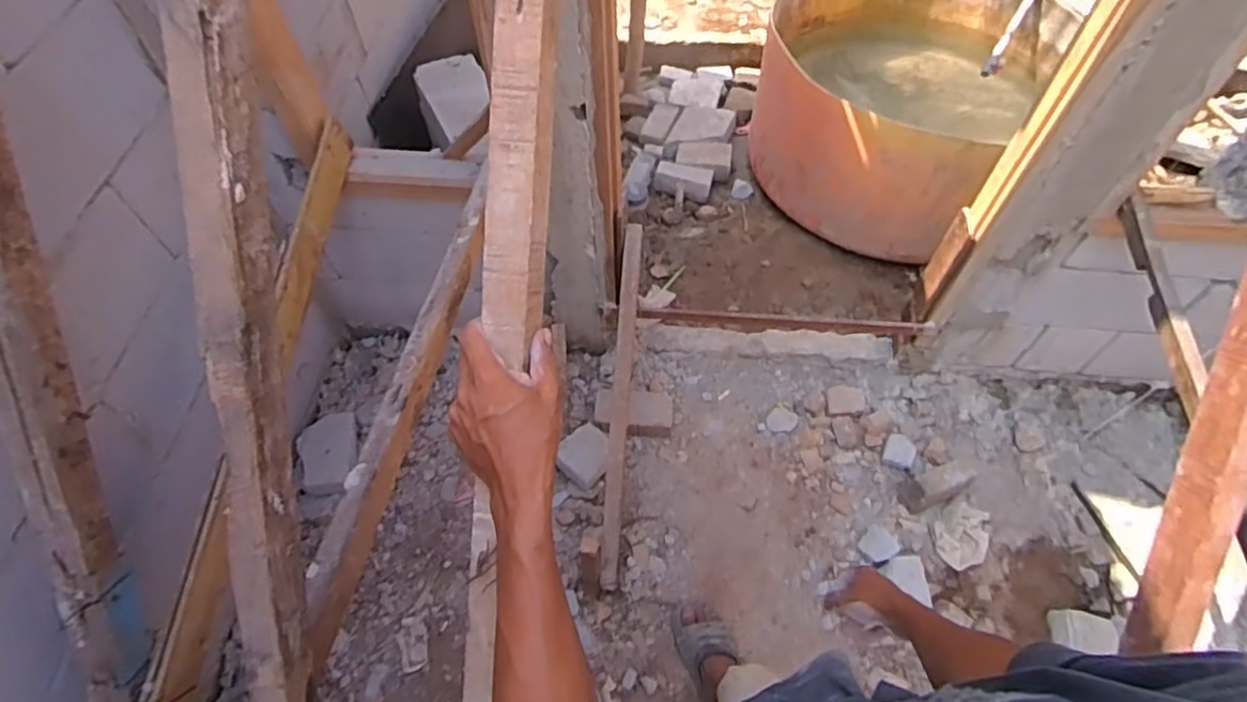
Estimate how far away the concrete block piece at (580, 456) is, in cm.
165.9
